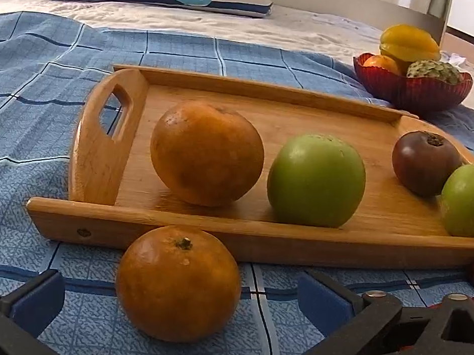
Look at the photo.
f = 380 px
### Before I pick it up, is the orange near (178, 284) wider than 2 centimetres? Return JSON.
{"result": true}

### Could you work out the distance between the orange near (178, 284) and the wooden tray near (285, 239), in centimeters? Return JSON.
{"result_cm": 7.6}

